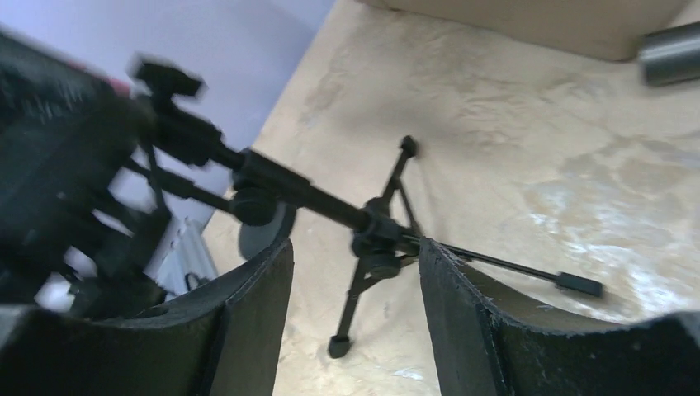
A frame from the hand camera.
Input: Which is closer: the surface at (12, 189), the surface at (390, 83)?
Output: Of the two, the surface at (12, 189) and the surface at (390, 83), the one nearest the camera is the surface at (12, 189).
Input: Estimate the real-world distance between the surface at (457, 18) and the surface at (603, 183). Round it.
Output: The straight-line distance between the surface at (457, 18) and the surface at (603, 183) is 8 inches.
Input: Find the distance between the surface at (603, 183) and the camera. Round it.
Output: The depth of the surface at (603, 183) is 8 inches.
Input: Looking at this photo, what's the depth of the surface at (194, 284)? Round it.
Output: In this image, the depth of the surface at (194, 284) is roughly 21 inches.
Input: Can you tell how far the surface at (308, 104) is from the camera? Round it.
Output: As far as I can tell, the surface at (308, 104) is 21 inches from the camera.
